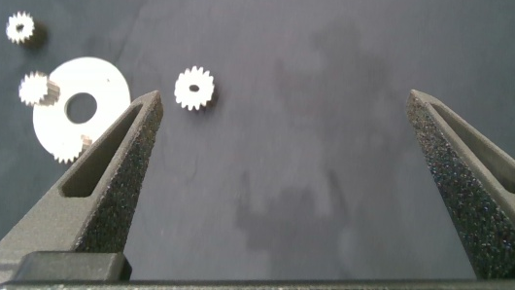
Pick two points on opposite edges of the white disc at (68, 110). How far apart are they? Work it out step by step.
Physical span ≈ 14.2 cm
Edge pixels: (39, 140), (114, 66)
Span in pixels = √((114 − 39)² + (140 − 66)²) = 105 px
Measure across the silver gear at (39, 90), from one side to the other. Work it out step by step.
Physical span ≈ 4.2 cm
Edge pixels: (39, 72), (39, 104)
Span in pixels = 104 − 72 = 32 px
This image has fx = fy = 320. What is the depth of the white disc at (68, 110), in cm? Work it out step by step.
Depth = focal length × physical span / span in pixels = 320 × 14.2 / 105 = 43.3 cm
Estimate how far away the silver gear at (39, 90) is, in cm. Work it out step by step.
Depth = focal length × physical span / span in pixels = 320 × 4.2 / 32 = 42.0 cm
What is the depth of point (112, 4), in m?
0.46
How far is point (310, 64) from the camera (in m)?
0.41
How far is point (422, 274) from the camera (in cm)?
35.4
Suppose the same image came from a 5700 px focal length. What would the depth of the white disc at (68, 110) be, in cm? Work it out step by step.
Depth = focal length × physical span / span in pixels = 5700 × 14.2 / 105 = 770.9 cm
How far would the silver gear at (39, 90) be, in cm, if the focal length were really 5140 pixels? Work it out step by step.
Depth = focal length × physical span / span in pixels = 5140 × 4.2 / 32 = 674.6 cm
